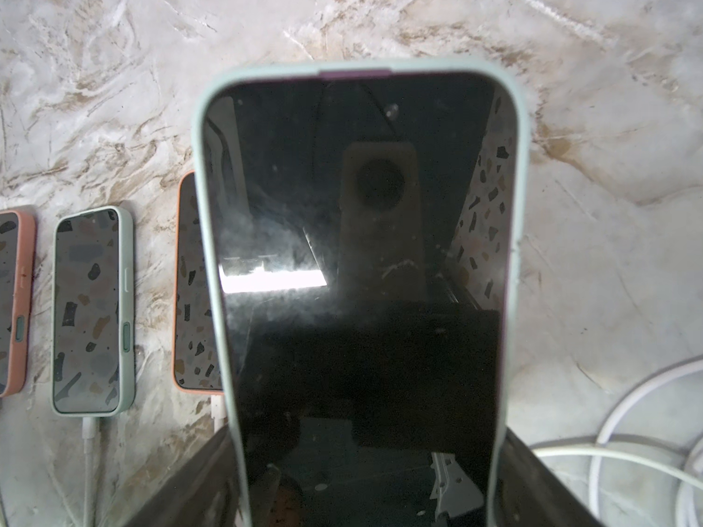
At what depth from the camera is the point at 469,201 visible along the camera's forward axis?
0.234 ft

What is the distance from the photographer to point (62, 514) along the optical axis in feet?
0.841

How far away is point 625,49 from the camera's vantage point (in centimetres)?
17.1

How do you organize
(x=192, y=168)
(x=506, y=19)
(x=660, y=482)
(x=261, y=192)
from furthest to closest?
(x=192, y=168)
(x=506, y=19)
(x=660, y=482)
(x=261, y=192)

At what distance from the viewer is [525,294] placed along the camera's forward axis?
17.4 cm

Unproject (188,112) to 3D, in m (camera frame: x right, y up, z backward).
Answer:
(-0.131, 0.114, -0.261)

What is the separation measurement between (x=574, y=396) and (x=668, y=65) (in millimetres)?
177

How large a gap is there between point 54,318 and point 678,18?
0.464 meters

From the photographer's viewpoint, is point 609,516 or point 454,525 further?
point 609,516

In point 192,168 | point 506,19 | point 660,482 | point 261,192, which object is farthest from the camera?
point 192,168

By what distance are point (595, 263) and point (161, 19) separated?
1.228 feet

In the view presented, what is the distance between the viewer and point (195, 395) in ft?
0.762

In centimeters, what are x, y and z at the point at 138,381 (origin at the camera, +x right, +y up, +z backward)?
(-16.2, -8.4, -24.8)

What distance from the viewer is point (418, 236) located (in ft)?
0.245

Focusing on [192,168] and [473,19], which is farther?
[192,168]

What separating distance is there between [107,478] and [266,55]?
0.324 metres

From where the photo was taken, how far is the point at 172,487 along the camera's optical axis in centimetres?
7.2

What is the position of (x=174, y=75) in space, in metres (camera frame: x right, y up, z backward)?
(-0.146, 0.145, -0.269)

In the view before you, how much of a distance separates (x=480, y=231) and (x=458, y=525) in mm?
81

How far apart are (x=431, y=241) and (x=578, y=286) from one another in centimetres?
14.1

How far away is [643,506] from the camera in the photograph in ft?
0.484

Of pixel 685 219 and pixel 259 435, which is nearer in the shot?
pixel 259 435

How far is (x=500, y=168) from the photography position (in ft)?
0.225
